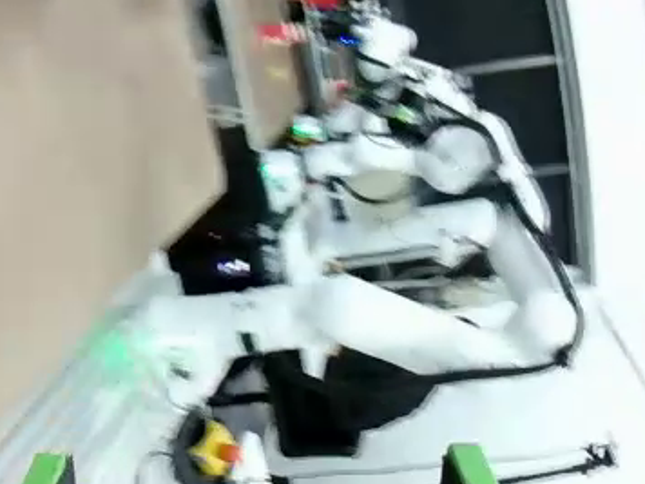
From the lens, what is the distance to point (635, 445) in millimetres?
3253

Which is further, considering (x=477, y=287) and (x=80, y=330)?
(x=477, y=287)

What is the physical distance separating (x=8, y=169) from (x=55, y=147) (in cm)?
9.7

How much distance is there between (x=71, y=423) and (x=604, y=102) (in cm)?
442.5

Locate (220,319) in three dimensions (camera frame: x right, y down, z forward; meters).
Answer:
(-0.171, 0.130, 1.088)

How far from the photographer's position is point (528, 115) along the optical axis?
473.7 cm

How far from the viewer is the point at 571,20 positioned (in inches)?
164.30

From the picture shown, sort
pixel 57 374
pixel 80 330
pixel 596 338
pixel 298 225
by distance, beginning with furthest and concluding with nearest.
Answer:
pixel 596 338 > pixel 298 225 > pixel 57 374 > pixel 80 330

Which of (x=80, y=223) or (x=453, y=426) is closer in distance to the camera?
(x=80, y=223)

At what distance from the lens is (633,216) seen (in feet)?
15.137

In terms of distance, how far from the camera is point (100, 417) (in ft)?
2.950

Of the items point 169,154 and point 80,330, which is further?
point 169,154

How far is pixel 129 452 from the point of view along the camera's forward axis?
965 millimetres

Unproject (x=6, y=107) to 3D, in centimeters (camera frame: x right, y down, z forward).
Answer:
(-30.0, -13.3, 57.1)

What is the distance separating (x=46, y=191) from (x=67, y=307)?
121 mm

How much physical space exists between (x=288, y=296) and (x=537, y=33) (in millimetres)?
4132

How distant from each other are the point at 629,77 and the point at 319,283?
13.403 ft

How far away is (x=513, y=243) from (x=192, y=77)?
64.8cm

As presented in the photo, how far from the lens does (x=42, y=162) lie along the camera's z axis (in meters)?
0.628

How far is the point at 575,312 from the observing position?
103.1 cm

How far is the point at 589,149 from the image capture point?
447.5cm

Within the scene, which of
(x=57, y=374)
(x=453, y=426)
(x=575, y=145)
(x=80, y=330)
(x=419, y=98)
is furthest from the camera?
(x=575, y=145)

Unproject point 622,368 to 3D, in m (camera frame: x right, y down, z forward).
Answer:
(1.949, 0.786, 3.895)
